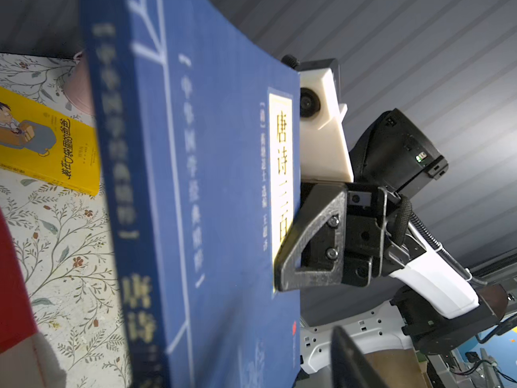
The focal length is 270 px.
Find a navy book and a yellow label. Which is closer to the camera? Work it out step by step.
Navy book: pixel (197, 113), depth ~ 6.2 cm
Yellow label: pixel (280, 104), depth ~ 12.0 cm
Comparison: 6.2 < 12.0
Closer: navy book
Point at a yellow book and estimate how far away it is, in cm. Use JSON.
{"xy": [27, 139], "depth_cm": 45.0}
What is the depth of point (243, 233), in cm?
9.0
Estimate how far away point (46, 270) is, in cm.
38.7
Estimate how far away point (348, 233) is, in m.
0.186
